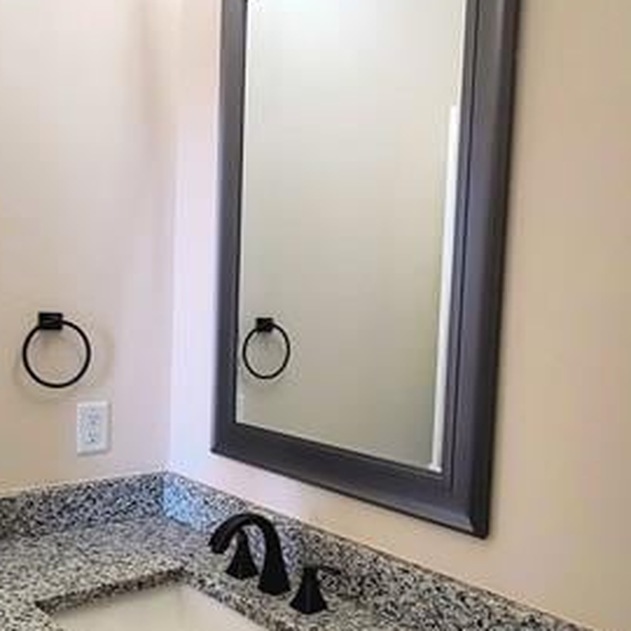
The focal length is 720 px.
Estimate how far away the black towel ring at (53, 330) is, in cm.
159.2
